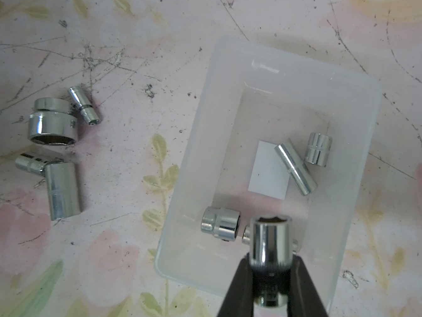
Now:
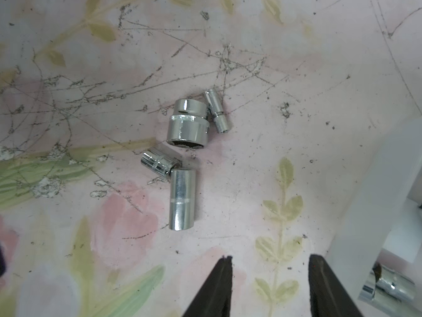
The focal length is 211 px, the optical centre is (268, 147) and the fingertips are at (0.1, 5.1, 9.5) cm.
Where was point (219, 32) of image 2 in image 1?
[79, 35]
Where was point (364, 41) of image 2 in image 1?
[209, 15]
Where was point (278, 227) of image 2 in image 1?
[161, 198]
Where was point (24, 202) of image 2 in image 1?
out of view
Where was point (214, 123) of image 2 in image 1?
[82, 116]
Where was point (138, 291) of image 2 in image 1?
[41, 290]
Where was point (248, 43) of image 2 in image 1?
[106, 39]
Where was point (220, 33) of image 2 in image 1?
[79, 36]
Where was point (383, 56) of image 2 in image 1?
[227, 24]
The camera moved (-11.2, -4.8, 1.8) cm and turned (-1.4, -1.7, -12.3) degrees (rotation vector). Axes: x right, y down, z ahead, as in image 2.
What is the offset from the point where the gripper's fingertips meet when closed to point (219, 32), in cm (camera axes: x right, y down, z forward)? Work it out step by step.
Match in image 1: (79, 35)
Lens distortion: small
Without the rotation = (79, 35) rotated by (1.4, 1.7, 12.3) degrees = (115, -6)
Disparity in x = 115 − 219 = -104 px
Pixels from centre = 115 − 268 = -153 px
Depth = (focal length × move right − pixels from centre × move ahead) ÷ disparity = (211 × (-11.2) − (-153) × 1.8) ÷ (-104) = (-2363.2 − (-275.4)) ÷ (-104) = -2087.8 ÷ (-104) = 20.1 cm
Right of the camera ≈ -4.6 cm
Down from the camera ≈ -10.2 cm
From the fingertips = (right, down, depth) − fingertips = (-4.6, -10.2, 20.1) − (0.1, 5.1, 9.5) = (-4.7, -15.3, 10.6) cm
Would closing now pinch that exact spot? no
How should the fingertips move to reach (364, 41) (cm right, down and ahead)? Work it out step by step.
Match in image 1: (209, 15)
Lens distortion: small
Without the rotation = (209, 15) rotated by (1.4, 1.7, 12.3) degrees = (245, 0)
Disparity in x = 245 − 364 = -119 px
Pixels from centre = 245 − 268 = -23 px
Depth = (focal length × move right − pixels from centre × move ahead) ÷ disparity = (211 × (-11.2) − (-23) × 1.8) ÷ (-119) = (-2363.2 − (-41.4)) ÷ (-119) = -2321.8 ÷ (-119) = 19.5 cm
Right of the camera ≈ 8.9 cm
Down from the camera ≈ -9.1 cm
From the fingertips = (right, down, depth) − fingertips = (8.9, -9.1, 19.5) − (0.1, 5.1, 9.5) = (8.8, -14.2, 10.0) cm
Would closing now pinch that exact spot? no
